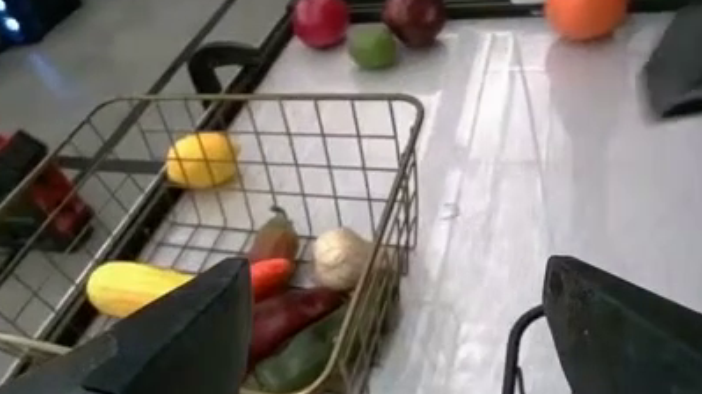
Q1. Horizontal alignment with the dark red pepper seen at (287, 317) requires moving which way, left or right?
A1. Left!

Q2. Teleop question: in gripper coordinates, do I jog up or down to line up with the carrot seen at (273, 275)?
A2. Move down.

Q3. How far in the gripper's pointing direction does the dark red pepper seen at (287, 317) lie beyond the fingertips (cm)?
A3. 21.7 centimeters or so.

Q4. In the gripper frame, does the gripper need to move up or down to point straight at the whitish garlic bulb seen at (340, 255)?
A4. Go down.

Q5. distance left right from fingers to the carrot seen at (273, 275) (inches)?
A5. I'd say 2.4 inches to the left.

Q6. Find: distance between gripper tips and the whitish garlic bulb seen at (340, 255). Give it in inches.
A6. About 11.7 inches straight-line.

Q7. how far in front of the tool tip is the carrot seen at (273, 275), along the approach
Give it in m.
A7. Around 0.251 meters forward.

